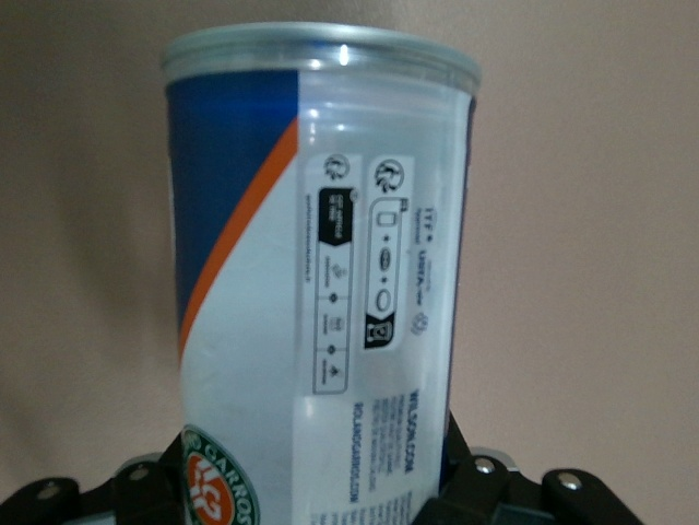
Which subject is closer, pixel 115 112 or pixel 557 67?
pixel 115 112

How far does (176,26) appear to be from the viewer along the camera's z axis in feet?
0.510

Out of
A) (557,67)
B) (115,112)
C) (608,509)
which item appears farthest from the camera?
(557,67)

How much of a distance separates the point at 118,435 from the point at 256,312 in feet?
0.407

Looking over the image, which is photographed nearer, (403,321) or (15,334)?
(403,321)

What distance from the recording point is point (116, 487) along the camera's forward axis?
103 millimetres

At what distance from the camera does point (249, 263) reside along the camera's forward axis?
0.294 ft

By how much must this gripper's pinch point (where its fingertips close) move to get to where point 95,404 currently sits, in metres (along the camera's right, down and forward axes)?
(-0.092, -0.004, 0.004)

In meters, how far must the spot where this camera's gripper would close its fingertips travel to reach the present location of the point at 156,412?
0.070

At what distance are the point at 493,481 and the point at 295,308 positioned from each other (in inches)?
2.57

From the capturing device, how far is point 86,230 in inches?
6.30

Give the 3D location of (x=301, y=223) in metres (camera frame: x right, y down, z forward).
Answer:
(-0.010, -0.008, 0.088)

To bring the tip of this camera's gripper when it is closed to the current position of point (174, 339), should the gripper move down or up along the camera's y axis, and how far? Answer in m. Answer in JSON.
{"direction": "up", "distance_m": 0.029}

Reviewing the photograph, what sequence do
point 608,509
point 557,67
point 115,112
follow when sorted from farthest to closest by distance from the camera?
point 557,67, point 115,112, point 608,509

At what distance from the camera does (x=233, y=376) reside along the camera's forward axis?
9.4 centimetres

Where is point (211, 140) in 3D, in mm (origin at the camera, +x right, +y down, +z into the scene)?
(-30, -26, 89)

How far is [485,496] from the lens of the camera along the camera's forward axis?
97 mm

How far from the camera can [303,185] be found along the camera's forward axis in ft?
0.286

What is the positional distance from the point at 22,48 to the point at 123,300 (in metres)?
0.096

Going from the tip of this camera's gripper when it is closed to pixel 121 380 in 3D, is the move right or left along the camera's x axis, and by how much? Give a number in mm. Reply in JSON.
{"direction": "left", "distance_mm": 81}

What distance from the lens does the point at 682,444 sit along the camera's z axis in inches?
8.04

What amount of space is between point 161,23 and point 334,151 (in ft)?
0.378

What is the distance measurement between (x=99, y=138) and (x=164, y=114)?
0.083 ft

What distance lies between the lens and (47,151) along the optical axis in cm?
15.5

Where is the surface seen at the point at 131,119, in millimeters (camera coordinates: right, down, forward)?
(-83, -54, 158)

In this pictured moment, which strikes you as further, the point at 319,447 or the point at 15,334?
the point at 15,334
